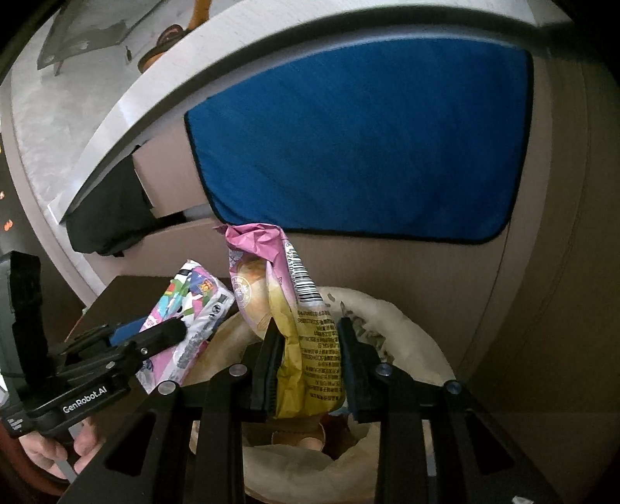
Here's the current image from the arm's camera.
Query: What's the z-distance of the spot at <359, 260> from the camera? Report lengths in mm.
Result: 299 millimetres
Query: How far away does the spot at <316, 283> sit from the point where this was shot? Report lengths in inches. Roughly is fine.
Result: 14 inches
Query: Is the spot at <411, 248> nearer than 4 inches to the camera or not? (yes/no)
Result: No
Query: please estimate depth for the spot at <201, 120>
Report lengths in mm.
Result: 217 millimetres
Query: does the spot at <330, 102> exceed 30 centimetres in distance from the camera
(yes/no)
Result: No
